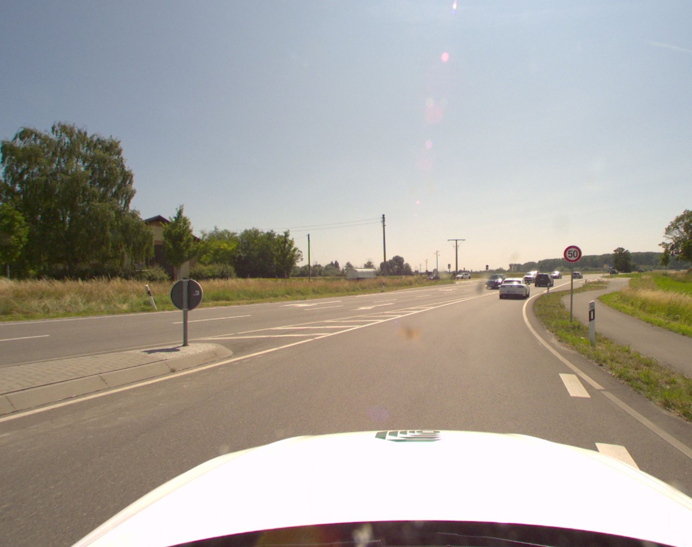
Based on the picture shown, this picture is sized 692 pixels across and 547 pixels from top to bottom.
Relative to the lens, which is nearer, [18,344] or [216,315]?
[18,344]

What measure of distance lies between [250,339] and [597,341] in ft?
28.4

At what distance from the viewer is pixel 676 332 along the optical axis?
11468 mm

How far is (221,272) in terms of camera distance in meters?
49.6

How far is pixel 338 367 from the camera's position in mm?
6846

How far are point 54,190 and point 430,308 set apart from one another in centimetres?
3715

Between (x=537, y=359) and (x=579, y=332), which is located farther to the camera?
(x=579, y=332)

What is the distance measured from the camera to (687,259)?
58399mm

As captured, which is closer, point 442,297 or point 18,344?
point 18,344

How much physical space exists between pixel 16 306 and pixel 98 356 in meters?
14.1

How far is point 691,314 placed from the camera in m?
13.8

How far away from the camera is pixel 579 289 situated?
3959cm

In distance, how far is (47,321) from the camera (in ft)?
46.8

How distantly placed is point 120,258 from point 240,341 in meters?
41.1

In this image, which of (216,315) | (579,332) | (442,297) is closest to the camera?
(579,332)

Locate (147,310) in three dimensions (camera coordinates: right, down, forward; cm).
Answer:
(-797, 151, 1773)

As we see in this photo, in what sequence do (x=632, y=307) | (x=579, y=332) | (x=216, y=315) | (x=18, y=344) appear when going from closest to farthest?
1. (x=18, y=344)
2. (x=579, y=332)
3. (x=216, y=315)
4. (x=632, y=307)

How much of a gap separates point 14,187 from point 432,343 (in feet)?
149

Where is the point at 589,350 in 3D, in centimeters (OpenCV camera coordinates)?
(514, 161, 765)

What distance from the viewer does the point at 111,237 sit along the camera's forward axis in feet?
136

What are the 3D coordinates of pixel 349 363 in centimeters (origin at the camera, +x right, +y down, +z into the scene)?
(12, 159, 713)

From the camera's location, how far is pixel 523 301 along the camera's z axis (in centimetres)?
2346

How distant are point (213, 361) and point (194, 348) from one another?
591mm
